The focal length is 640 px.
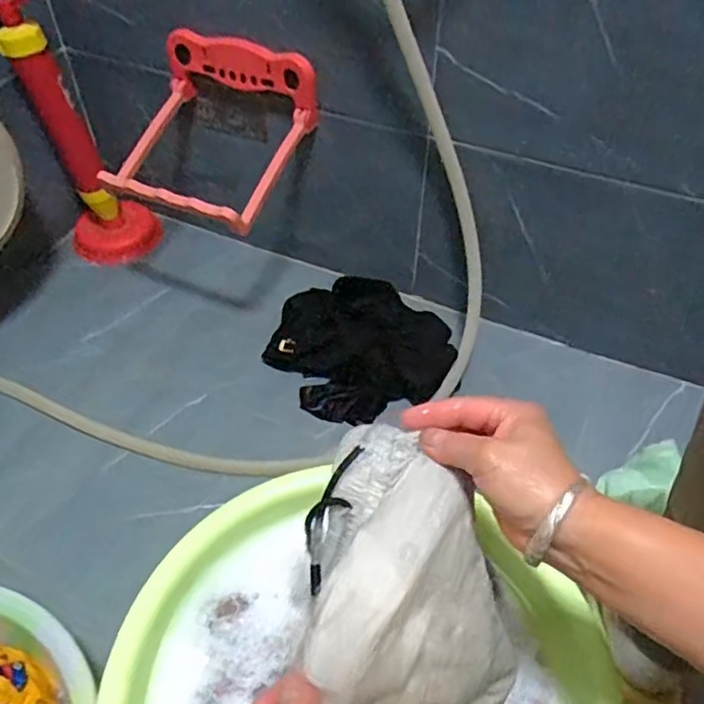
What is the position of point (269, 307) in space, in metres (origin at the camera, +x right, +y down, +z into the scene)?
(-0.134, -0.073, 1.043)

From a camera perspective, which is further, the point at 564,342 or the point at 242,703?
the point at 564,342

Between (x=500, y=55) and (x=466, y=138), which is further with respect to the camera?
(x=466, y=138)

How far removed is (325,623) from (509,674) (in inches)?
7.39

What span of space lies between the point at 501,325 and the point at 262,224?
43.3 centimetres

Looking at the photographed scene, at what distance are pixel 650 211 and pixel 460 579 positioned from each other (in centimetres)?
57.3

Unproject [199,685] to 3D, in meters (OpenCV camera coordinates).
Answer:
(-0.131, 0.286, 0.553)

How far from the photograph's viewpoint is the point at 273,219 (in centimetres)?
108.0

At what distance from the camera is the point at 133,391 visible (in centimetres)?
93.0

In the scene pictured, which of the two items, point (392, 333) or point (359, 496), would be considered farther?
point (392, 333)

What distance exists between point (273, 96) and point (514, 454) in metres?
0.730

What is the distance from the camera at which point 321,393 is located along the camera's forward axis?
0.903 m

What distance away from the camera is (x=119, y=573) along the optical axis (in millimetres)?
760

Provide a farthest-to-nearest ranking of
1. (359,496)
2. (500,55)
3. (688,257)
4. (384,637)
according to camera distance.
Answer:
1. (688,257)
2. (500,55)
3. (359,496)
4. (384,637)

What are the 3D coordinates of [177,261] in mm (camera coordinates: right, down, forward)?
(-303, -157, 1118)

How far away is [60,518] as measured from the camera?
79.8 cm

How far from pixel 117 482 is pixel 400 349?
1.355ft

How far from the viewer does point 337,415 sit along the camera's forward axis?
88.4 cm

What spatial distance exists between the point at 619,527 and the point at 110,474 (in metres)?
0.668

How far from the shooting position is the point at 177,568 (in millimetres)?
594

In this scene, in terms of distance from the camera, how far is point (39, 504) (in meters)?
0.808

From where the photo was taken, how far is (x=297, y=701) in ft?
1.086

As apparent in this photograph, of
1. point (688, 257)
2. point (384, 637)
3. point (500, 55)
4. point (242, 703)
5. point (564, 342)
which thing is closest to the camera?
point (384, 637)
